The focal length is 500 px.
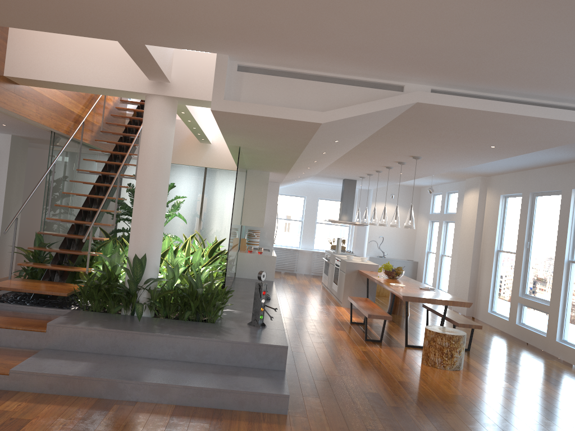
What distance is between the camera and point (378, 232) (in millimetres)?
13441

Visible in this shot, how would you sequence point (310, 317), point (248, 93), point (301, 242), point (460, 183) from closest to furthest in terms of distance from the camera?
point (248, 93) < point (310, 317) < point (460, 183) < point (301, 242)

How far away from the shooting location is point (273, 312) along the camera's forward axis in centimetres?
586

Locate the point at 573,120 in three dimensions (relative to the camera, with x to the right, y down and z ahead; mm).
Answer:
(2313, -770, 4026)

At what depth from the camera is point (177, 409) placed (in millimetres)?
3682

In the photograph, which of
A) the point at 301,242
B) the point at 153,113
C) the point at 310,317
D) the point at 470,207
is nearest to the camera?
the point at 153,113

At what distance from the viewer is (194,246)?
26.3 ft

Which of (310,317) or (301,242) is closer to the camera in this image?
(310,317)

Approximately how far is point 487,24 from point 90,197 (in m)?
5.22

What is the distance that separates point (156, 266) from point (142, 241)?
0.96ft

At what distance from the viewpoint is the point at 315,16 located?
116 inches

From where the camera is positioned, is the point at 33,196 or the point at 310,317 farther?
the point at 33,196

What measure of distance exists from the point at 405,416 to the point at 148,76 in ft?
12.5

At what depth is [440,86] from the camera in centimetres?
408

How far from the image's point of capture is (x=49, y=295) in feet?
18.0

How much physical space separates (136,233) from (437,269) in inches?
332

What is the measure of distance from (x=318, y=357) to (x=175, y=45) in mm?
3559

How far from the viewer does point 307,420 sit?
3.74 metres

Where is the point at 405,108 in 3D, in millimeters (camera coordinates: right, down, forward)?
(979, -891, 4146)

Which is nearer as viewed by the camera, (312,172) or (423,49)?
(423,49)

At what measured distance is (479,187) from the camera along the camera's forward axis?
9.61m

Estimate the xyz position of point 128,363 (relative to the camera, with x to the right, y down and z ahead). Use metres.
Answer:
(-1.32, 1.23, 4.12)

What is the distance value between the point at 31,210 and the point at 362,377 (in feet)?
23.7
